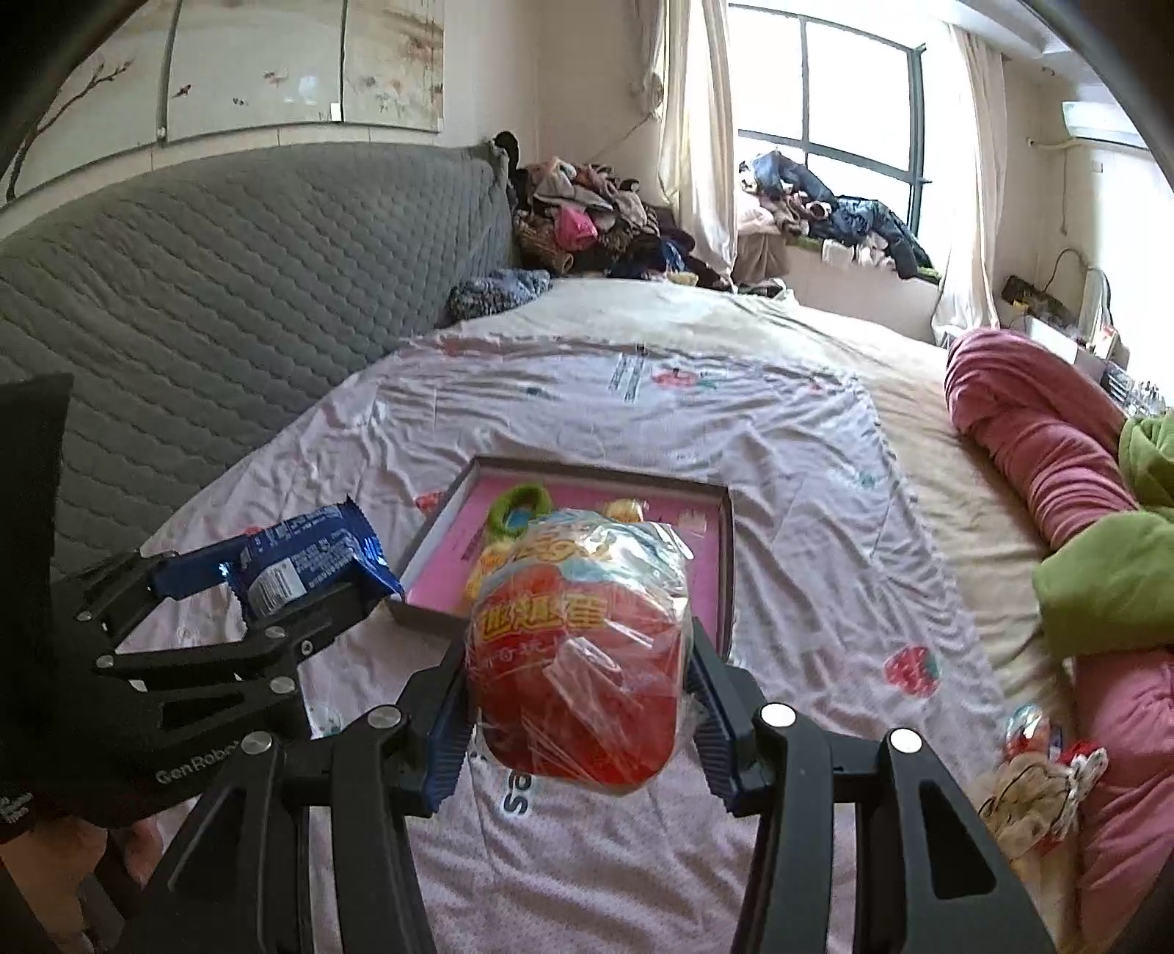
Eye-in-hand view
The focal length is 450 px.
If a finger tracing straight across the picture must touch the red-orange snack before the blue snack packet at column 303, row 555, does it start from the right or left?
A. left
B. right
B.
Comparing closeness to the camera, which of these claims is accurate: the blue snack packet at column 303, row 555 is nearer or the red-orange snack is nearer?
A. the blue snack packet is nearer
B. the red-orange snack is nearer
B.
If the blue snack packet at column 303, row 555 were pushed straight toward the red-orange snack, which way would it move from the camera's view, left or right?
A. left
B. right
B.
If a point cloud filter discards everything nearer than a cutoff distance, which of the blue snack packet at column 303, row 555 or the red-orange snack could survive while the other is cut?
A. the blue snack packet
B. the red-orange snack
A.
